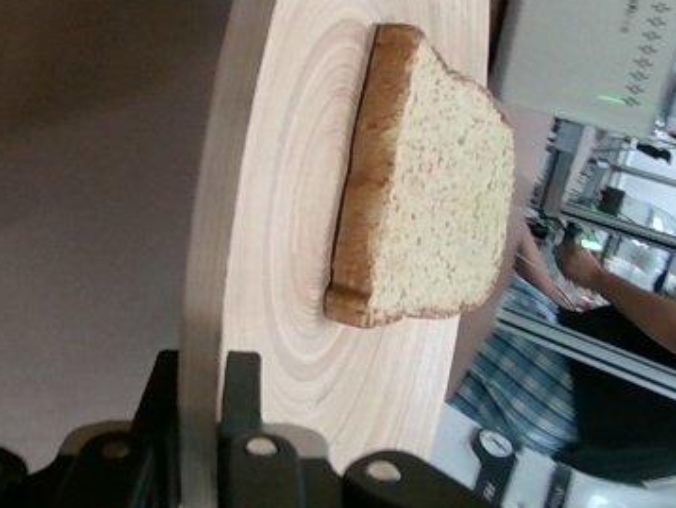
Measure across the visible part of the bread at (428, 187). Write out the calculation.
Real span ≈ 9.1 cm
Opposite edges: (407, 315), (449, 69)
Apparent span = √((449 - 407)² + (315 - 69)²) = 250 px
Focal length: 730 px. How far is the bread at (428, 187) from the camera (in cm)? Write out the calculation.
Distance = focal length · real span / apparent span = 730 · 9.1 / 250 = 26.6 cm
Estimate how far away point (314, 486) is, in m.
0.115
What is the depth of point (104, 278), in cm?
29.1
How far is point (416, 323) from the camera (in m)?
0.321
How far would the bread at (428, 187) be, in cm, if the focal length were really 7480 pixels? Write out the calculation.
Distance = focal length · real span / apparent span = 7480 · 9.1 / 250 = 272.3 cm
